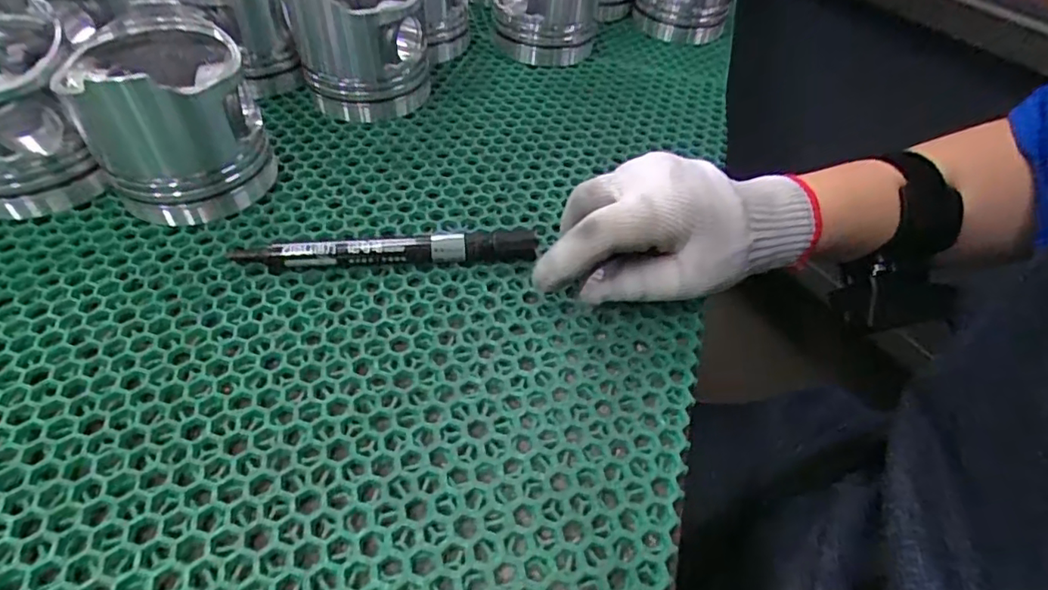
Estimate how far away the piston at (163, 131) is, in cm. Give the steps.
Edge pixels: (113, 19), (233, 215)
Physical span parallel to the image plane ≈ 13.2 cm
Span in the image = √((233 - 113)² + (215 - 19)²) = 230 px
Focal length ≈ 560 px
Depth = focal length × physical span / span in the image = 560 × 13.2 / 230 = 32.1 cm
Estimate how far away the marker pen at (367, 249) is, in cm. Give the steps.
Edge pixels: (230, 258), (538, 243)
Physical span parallel to the image plane ≈ 16.9 cm
Span in the image = √((538 - 230)² + (258 - 243)²) = 308 px
Depth = focal length × physical span / span in the image = 560 × 16.9 / 308 = 30.7 cm
